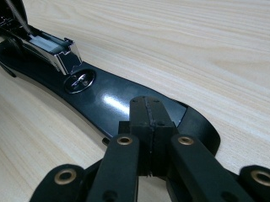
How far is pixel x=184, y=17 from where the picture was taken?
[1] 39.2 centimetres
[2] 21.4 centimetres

2

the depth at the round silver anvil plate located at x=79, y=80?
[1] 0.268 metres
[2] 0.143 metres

2

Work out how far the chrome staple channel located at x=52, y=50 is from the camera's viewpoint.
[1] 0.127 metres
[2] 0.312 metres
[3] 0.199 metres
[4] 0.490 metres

1

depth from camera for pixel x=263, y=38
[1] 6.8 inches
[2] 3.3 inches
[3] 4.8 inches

1

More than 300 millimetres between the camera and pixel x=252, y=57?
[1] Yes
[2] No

2

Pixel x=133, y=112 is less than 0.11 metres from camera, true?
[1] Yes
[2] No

1

